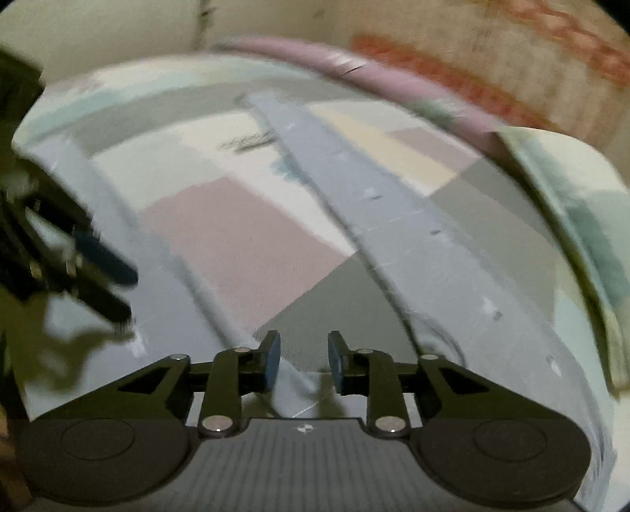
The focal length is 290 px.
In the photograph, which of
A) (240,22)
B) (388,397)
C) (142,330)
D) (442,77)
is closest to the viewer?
(388,397)

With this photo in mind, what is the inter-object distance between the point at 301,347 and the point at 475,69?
2.38 m

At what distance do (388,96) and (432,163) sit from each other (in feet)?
1.41

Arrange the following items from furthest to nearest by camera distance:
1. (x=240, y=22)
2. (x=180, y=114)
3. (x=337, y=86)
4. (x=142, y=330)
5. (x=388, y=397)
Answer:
1. (x=240, y=22)
2. (x=337, y=86)
3. (x=180, y=114)
4. (x=142, y=330)
5. (x=388, y=397)

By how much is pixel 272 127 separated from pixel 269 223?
0.24 m

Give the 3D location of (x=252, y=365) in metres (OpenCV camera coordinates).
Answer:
(-0.017, 0.031, 0.093)

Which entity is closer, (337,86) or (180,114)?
(180,114)

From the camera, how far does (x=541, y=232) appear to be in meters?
0.41

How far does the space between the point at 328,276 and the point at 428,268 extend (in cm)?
10.3

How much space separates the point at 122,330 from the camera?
165 mm

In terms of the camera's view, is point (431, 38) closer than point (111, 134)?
No

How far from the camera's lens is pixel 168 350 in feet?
0.54

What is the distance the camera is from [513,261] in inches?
12.50

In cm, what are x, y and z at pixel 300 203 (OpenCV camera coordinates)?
(-0.6, -6.9, 30.1)

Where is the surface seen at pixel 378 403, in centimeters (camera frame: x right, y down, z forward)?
(1.7, 3.2, 6.5)

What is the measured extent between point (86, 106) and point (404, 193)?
2.169 feet

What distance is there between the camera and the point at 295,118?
46.7 centimetres

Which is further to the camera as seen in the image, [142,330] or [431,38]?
[431,38]

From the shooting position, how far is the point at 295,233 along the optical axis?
26.7 centimetres

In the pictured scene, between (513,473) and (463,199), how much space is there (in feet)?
1.46

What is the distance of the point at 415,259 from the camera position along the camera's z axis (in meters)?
0.27

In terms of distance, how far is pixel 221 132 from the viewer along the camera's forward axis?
388 millimetres

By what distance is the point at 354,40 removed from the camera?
6.429 feet
